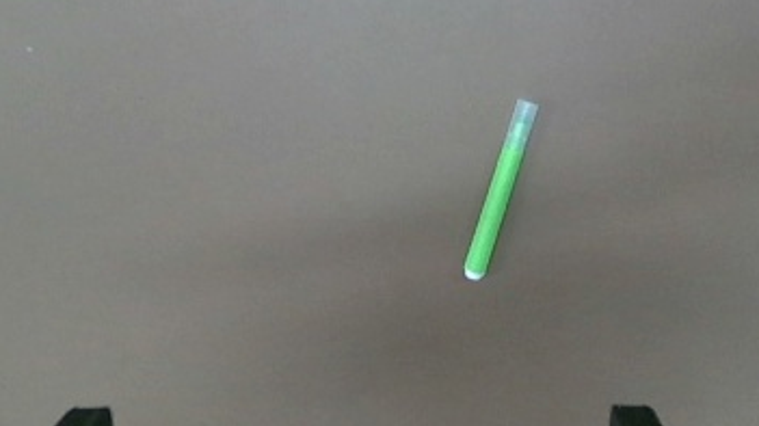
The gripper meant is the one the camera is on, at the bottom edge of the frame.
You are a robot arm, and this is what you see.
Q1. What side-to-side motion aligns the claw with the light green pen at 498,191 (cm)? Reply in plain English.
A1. My estimate is 6.6 cm right.

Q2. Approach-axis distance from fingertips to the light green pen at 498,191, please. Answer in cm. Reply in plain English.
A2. Approx. 41.9 cm.

